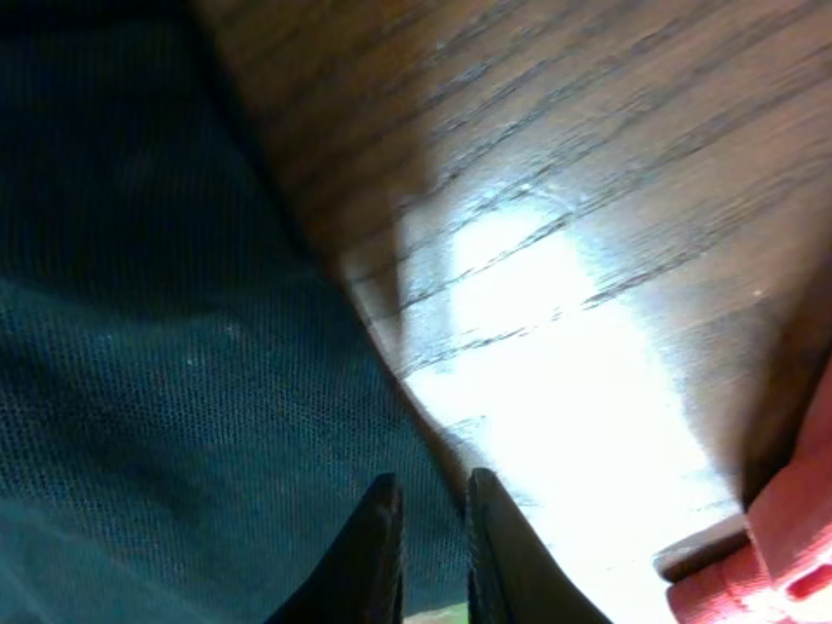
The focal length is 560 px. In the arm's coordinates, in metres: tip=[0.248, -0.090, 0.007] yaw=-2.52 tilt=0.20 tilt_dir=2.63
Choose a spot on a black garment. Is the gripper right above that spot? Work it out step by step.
Black garment: at (146, 422)
Going straight down, the gripper lands at: (421, 421)
Offset right in the image ~ -0.050 m
Offset up in the image ~ 0.010 m
Image right, in the arm's axes = (cos(yaw), sin(yaw)) = (cos(-2.52), sin(-2.52)) = (-0.813, -0.582)
Image up, in the arm's axes = (-sin(yaw), cos(yaw)) = (0.582, -0.813)
Move = offset right * image right + offset up * image up = -0.050 * (-0.813, -0.582) + 0.010 * (0.582, -0.813) = (0.046, 0.021) m
New position = tip + move = (0.248, -0.090) + (0.046, 0.021) = (0.294, -0.069) m
Length of the move = sqrt(0.046**2 + 0.021**2) = 0.051 m
Lined up (within 0.02 m)? 0.051 >= 0.02, so no
